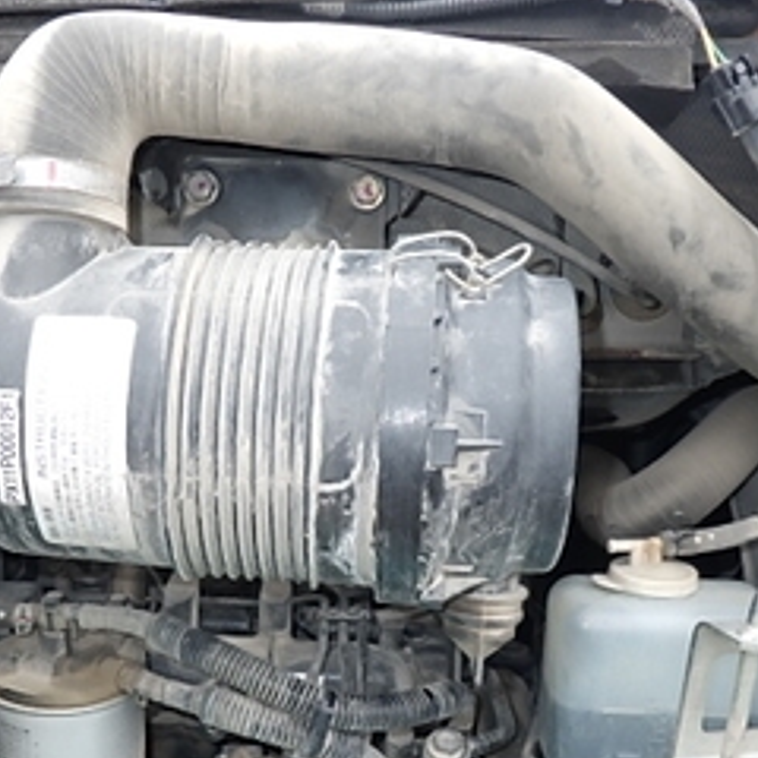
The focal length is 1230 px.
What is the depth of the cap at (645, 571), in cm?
69.5
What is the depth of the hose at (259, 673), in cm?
67.0
